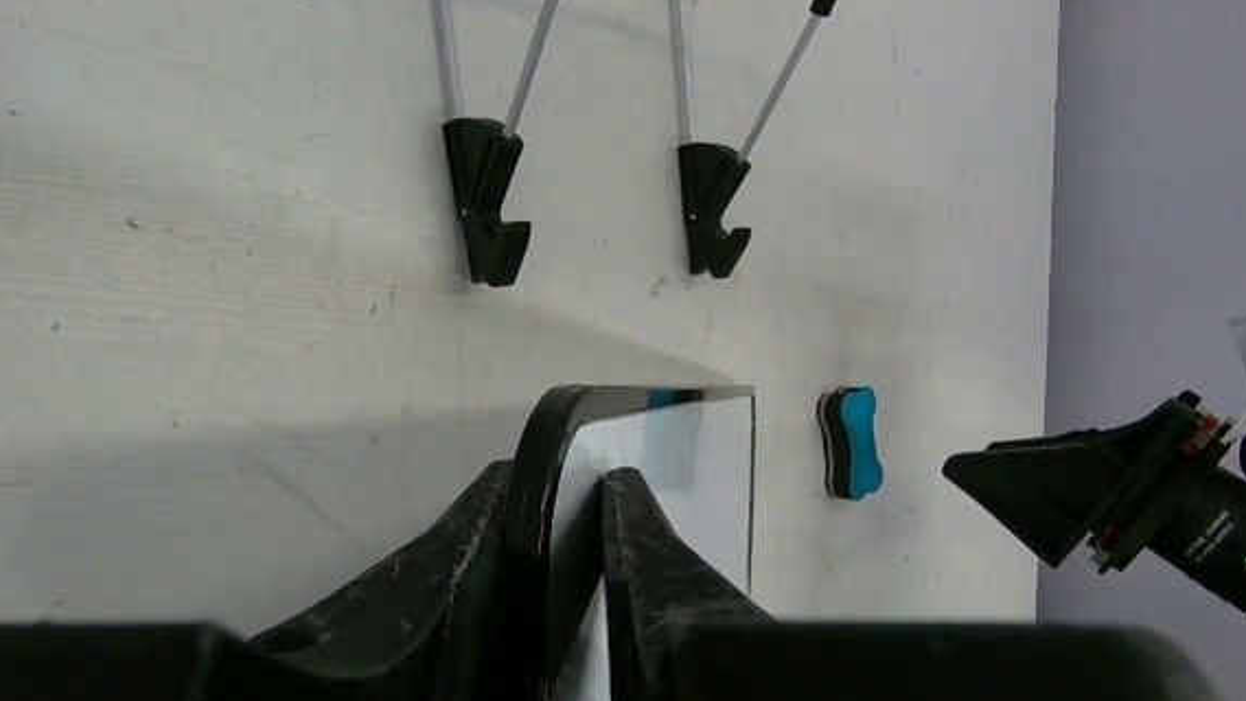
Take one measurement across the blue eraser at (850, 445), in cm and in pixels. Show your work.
Actual span ≈ 7.3 cm
Endpoints: (845, 388), (855, 499)
Span in pixels = √((855 − 845)² + (499 − 388)²) = 111 px
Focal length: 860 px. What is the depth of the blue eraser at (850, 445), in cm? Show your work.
Depth = focal length × actual span / span in pixels = 860 × 7.3 / 111 = 56.6 cm
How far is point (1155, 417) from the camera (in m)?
0.417
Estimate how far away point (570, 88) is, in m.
0.420
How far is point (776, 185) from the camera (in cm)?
52.5
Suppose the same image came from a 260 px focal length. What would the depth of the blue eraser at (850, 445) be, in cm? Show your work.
Depth = focal length × actual span / span in pixels = 260 × 7.3 / 111 = 17.1 cm
